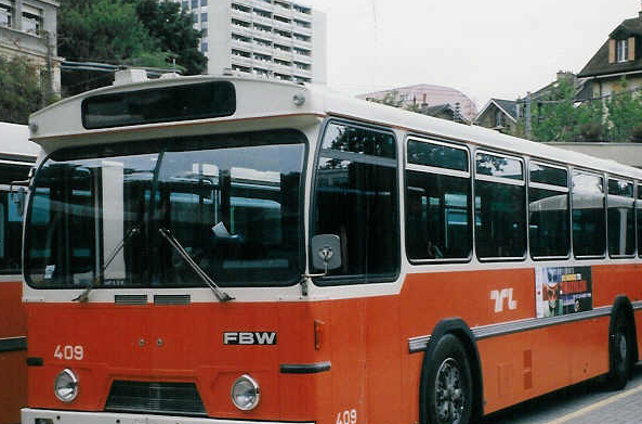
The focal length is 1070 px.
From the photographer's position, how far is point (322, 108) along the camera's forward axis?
7.40m

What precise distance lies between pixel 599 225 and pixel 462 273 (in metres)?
4.47

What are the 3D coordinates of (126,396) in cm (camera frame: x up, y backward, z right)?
(-132, -763, -140)

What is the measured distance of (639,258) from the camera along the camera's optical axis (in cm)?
1489

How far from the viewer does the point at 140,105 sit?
7.86m

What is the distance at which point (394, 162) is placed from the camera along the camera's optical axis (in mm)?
8381

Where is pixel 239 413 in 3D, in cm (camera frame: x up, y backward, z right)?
(-137, -721, -55)

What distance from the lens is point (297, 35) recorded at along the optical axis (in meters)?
53.6

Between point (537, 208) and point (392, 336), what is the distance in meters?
3.78

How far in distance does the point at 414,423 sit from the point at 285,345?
5.76 ft

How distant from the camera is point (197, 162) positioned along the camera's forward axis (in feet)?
24.9

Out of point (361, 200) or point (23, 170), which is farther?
point (23, 170)

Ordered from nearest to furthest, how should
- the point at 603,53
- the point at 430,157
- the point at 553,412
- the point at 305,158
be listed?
the point at 305,158, the point at 430,157, the point at 553,412, the point at 603,53

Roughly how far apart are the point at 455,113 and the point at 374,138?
13098 mm

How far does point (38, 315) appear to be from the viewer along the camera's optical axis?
8.08 metres

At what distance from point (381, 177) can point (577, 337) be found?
5170 mm

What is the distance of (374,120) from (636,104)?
2326 inches

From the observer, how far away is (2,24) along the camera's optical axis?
24908 millimetres

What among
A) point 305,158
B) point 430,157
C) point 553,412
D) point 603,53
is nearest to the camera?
point 305,158

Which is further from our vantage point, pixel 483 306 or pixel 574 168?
pixel 574 168

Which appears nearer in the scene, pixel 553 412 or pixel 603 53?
pixel 553 412

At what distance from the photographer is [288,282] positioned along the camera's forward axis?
720cm

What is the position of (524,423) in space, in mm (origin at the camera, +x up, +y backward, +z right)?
(-2216, -11181, 2136)
